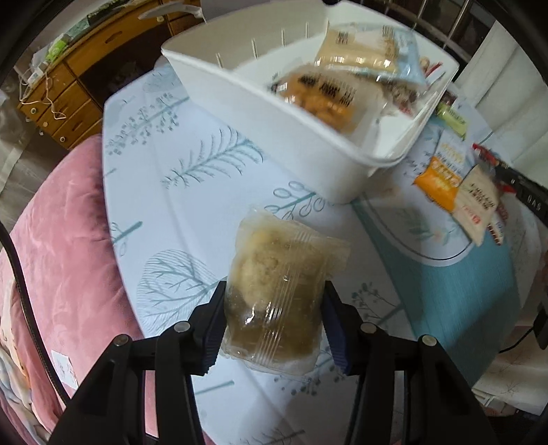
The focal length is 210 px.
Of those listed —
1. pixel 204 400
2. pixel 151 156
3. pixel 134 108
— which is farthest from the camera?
pixel 134 108

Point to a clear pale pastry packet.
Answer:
(280,289)

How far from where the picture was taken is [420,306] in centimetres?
15.6

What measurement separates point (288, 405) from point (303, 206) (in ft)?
0.591

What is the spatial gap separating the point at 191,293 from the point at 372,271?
156mm

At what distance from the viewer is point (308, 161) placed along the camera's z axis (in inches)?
5.62

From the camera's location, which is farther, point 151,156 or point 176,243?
point 151,156

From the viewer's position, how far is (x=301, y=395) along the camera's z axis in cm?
13.9

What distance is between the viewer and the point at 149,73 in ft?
0.847

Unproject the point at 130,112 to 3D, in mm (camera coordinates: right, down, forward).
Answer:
(-207, -164, 230)

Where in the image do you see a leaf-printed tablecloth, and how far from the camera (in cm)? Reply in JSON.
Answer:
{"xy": [190, 206], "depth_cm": 18.5}

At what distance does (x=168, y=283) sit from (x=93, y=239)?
31.2 cm

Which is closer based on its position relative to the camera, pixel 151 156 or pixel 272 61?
pixel 151 156

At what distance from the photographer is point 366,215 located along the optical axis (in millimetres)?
180

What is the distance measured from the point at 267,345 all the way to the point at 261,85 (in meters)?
0.263

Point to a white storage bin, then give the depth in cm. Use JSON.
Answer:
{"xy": [308, 136], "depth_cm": 11.7}

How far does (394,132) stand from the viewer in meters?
0.208

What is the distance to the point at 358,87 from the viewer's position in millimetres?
173

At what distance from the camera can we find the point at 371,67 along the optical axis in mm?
172

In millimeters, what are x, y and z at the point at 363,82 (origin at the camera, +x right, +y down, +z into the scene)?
(95, -151, 178)
